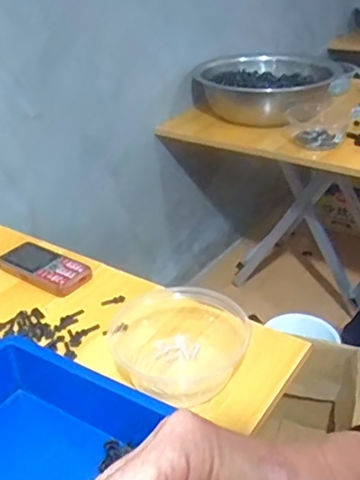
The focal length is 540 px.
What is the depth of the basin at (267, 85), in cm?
133.7
